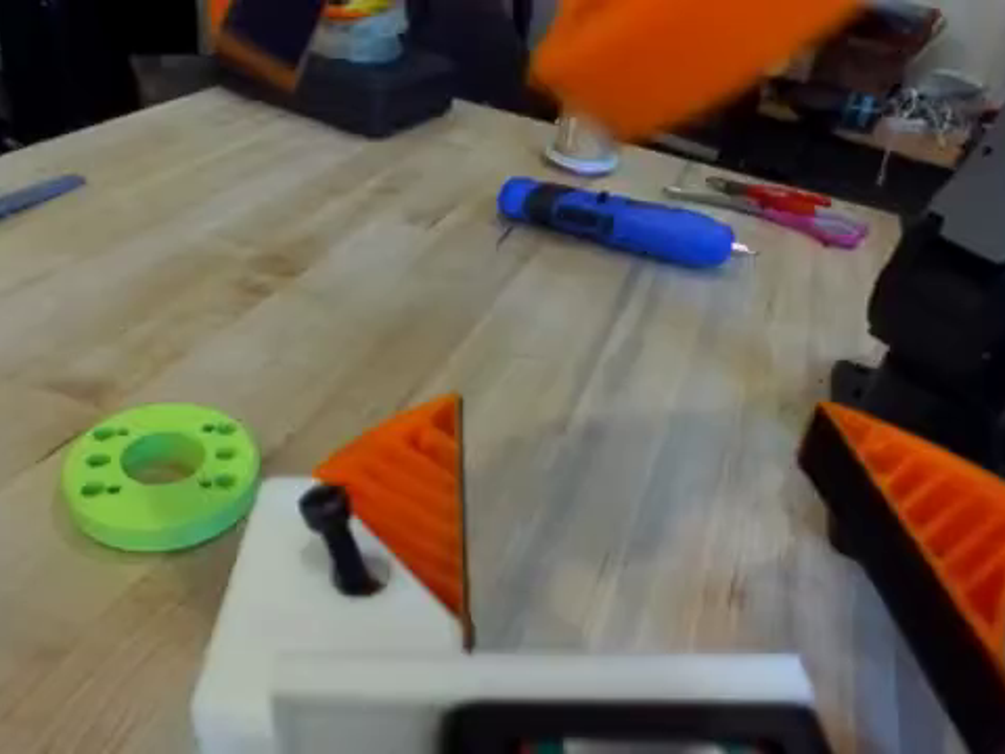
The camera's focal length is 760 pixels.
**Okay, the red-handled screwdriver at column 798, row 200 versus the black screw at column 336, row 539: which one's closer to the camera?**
The black screw.

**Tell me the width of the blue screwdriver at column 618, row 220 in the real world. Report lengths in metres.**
Around 0.046 m.

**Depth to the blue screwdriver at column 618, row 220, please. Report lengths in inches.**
Around 25.6 in.

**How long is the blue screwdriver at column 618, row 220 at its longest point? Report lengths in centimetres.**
Around 20.8 cm.

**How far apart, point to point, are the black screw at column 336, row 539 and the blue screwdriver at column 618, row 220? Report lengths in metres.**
Around 0.548 m.

